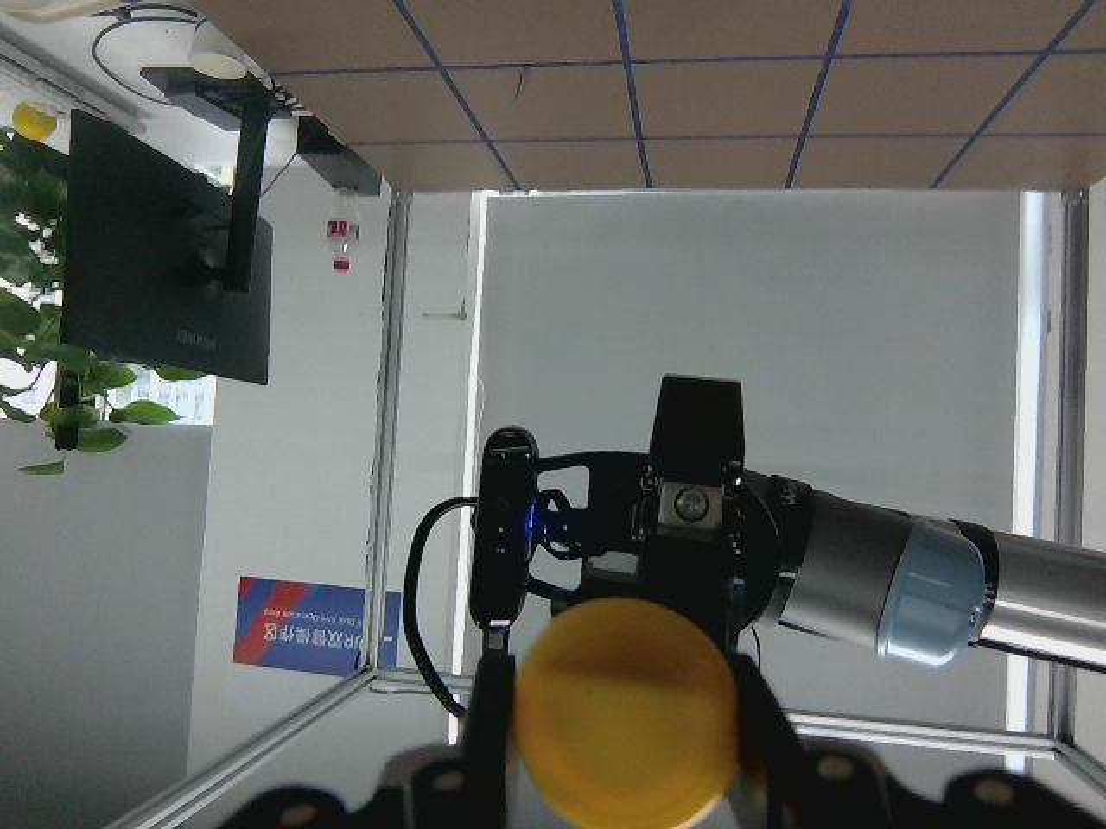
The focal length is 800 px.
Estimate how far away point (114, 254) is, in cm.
111.8
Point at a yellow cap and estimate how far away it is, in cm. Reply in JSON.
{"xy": [624, 724], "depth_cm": 13.5}
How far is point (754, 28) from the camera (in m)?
0.89
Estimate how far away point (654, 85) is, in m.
1.04
